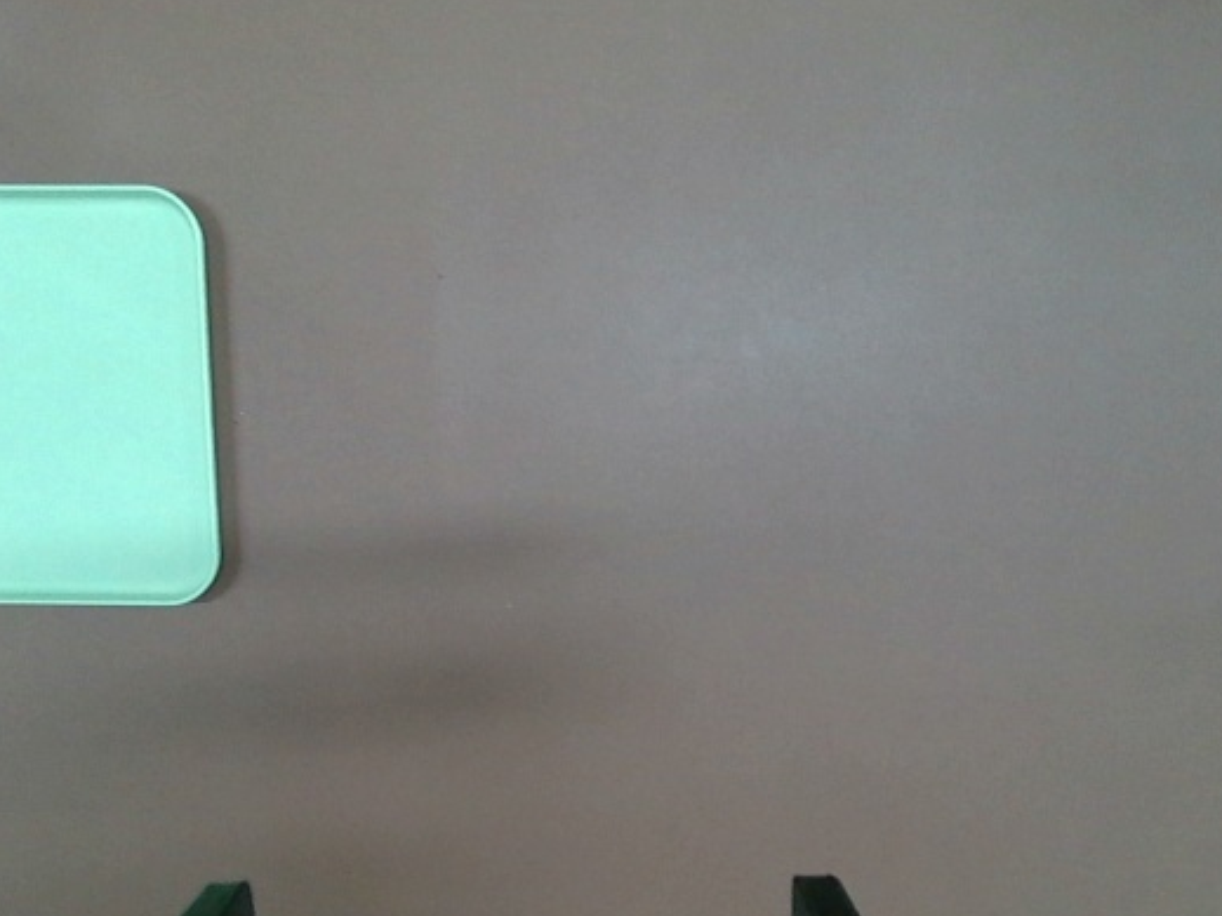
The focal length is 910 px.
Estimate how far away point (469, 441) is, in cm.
59.1
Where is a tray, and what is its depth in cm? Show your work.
Pixel: (22, 385)
Edges: (23, 187), (23, 601)
Span in pixels = 601 - 187 = 414 px
True span: about 26.8 cm
Distance from the camera = focal length * true span / span in pixels = 910 * 26.8 / 414 = 58.9 cm
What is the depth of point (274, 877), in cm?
64.2
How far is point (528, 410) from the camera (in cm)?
58.7
